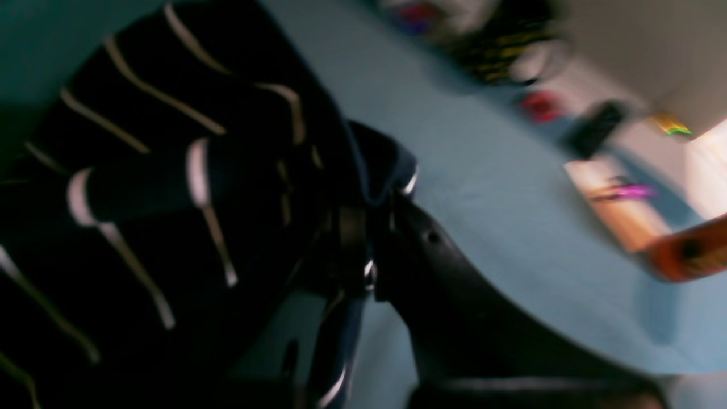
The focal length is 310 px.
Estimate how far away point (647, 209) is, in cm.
41.8
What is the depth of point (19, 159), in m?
0.23
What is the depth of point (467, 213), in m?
0.34
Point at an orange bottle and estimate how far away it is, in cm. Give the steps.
Pixel: (688, 254)
Edges: (685, 230), (701, 277)
Size in the image = √((701 − 685)² + (277 − 230)²) = 50 px
Physical size ≈ 5.6 cm
Depth = focal length × physical size / size in the image = 310 × 5.6 / 50 = 34.7 cm
